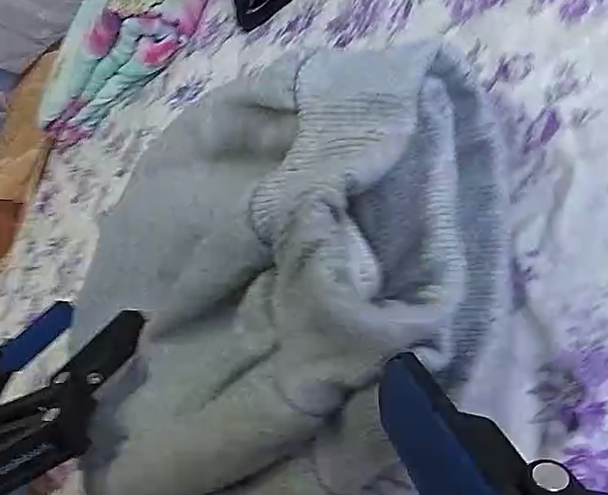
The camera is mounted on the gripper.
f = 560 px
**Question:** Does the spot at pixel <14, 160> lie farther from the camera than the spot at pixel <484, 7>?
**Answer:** Yes

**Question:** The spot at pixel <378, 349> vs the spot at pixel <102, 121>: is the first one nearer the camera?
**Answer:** Yes

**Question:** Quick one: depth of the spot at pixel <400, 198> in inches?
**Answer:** About 6.6 in from the camera.

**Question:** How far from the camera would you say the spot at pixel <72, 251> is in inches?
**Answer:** It's roughly 24.1 in from the lens.

